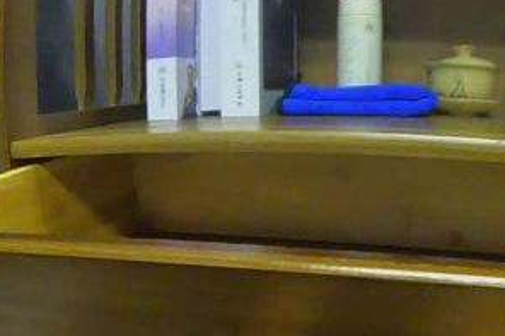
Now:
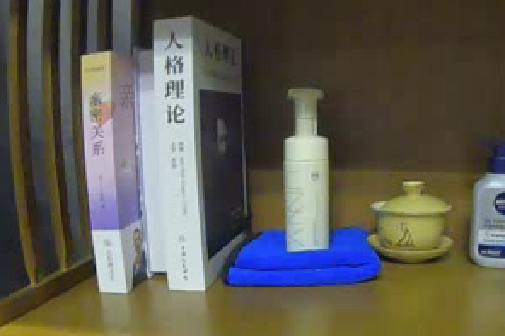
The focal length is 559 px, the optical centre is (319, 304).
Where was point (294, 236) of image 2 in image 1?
[347, 79]
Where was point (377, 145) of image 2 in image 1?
[427, 24]
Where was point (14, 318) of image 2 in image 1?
[60, 130]
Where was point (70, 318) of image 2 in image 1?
[120, 132]
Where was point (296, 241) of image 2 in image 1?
[349, 81]
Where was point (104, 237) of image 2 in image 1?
[160, 65]
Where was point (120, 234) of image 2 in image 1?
[175, 63]
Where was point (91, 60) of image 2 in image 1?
out of view
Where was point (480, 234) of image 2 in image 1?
out of view
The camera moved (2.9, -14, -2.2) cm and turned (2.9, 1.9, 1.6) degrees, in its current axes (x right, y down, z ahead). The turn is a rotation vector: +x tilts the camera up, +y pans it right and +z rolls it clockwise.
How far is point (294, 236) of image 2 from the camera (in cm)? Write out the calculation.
In image 1: (347, 79)
Lens distortion: too large to triangulate
Estimated depth ≈ 54.4 cm
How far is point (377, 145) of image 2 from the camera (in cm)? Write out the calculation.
In image 1: (427, 24)
Lens distortion: too large to triangulate
Estimated depth ≈ 59.8 cm
